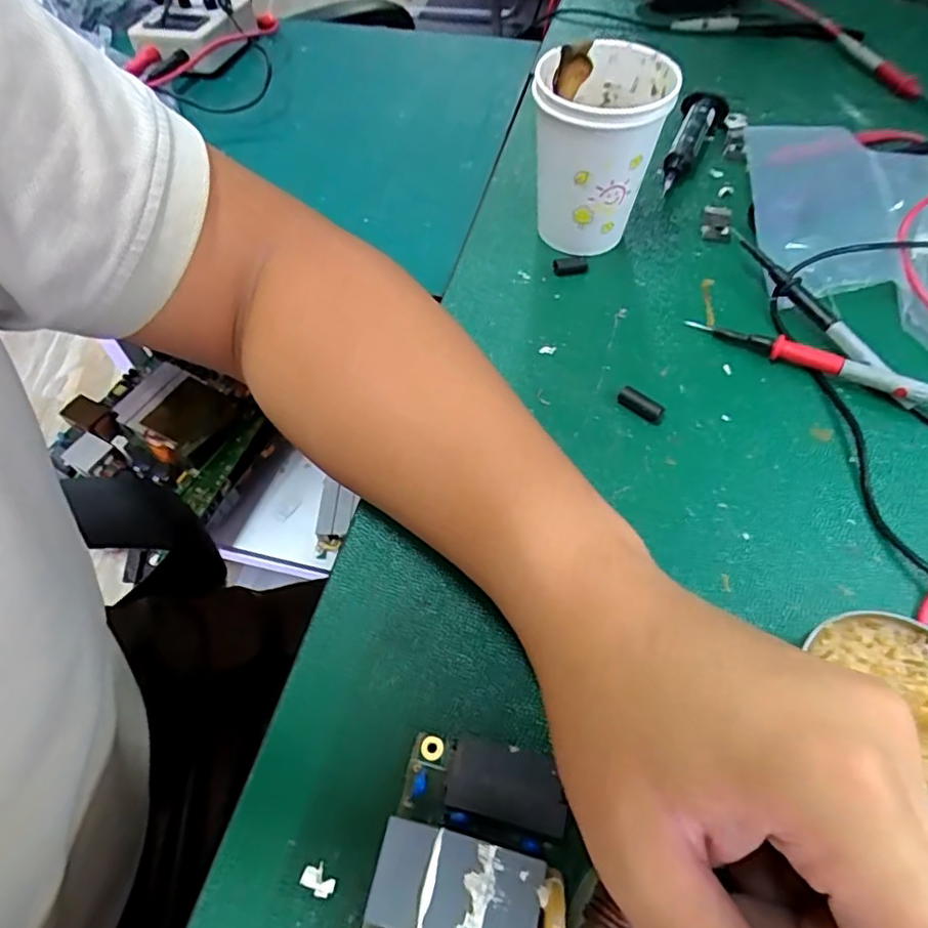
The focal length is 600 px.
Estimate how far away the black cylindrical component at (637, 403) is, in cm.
29.5
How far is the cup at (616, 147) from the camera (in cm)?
33.8
